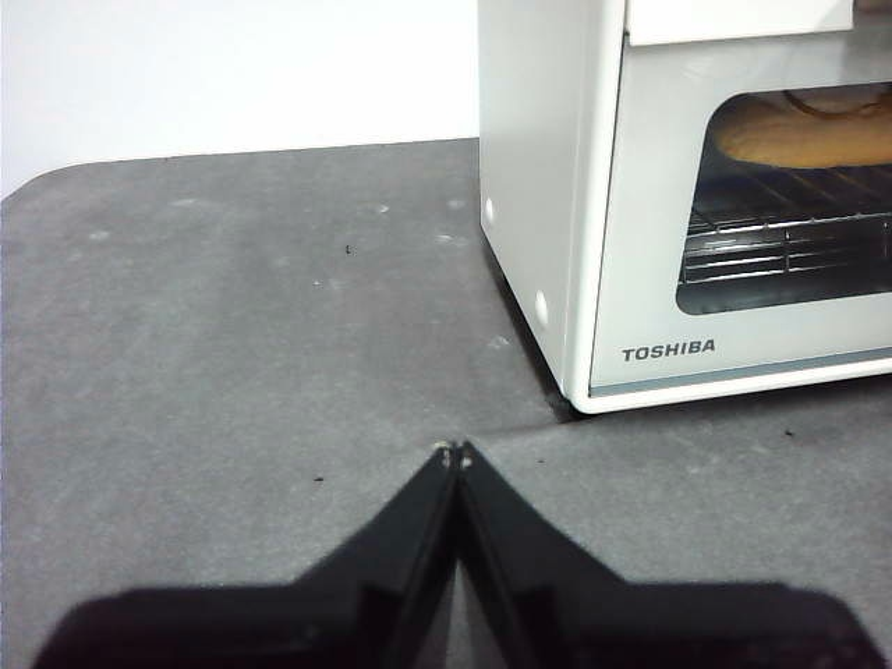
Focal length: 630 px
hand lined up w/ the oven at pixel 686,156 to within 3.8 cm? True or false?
False
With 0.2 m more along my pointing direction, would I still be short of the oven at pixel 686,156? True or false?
False
